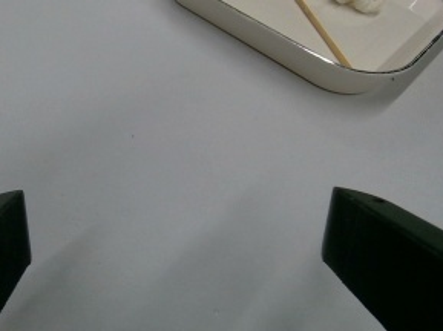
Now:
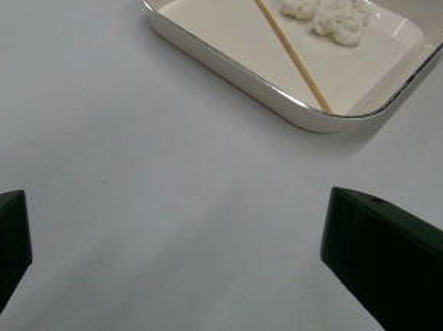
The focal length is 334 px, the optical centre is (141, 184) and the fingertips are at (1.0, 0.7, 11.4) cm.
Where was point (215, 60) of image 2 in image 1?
[238, 22]
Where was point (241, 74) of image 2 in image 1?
[265, 33]
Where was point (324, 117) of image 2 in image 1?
[350, 72]
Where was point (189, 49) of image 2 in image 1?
[211, 15]
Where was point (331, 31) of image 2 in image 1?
[351, 0]
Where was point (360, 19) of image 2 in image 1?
out of view
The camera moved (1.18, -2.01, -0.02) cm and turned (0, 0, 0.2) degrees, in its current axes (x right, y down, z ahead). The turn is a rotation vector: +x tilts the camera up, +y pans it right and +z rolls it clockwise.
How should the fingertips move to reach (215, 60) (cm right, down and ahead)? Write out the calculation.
Match in image 1: (238, 22)
Lens distortion: small
Without the rotation = (238, 22) rotated by (0, 0, -0.2) degrees = (237, 22)
Disparity in y = 22 - 60 = -38 px
Pixels from centre = 22 - 184 = -162 px
Depth = (focal length * move down - pixels from centre * move ahead) / disparity = (334 * (-2.01) - (-162) * (-0.02)) / (-38) = (-671.34 - 3.24) / (-38) = -674.58 / (-38) = 17.8 cm
Right of the camera = (x - centre x) * depth / focal length = (215 - 141) * 17.8 / 334 = 3.9 cm
Down from the camera = (y - centre y) * depth / focal length = (60 - 184) * 17.8 / 334 = -6.6 cm
From the fingertips = (right, down, depth) - fingertips = (3.9, -6.6, 17.8) - (1.0, 0.7, 11.4) = (2.9, -7.3, 6.4) cm
Would the fingertips close on that exact spot? no
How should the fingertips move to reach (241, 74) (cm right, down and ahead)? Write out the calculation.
Match in image 1: (265, 33)
Lens distortion: small
Without the rotation = (265, 33) rotated by (0, 0, -0.2) degrees = (264, 33)
Disparity in y = 33 - 74 = -41 px
Pixels from centre = 33 - 184 = -151 px
Depth = (focal length * move down - pixels from centre * move ahead) / disparity = (334 * (-2.01) - (-151) * (-0.02)) / (-41) = (-671.34 - 3.02) / (-41) = -674.36 / (-41) = 16.4 cm
Right of the camera = (x - centre x) * depth / focal length = (241 - 141) * 16.4 / 334 = 4.9 cm
Down from the camera = (y - centre y) * depth / focal length = (74 - 184) * 16.4 / 334 = -5.4 cm
From the fingertips = (right, down, depth) - fingertips = (4.9, -5.4, 16.4) - (1.0, 0.7, 11.4) = (3.9, -6.1, 5.0) cm
Would the fingertips close on that exact spot? no
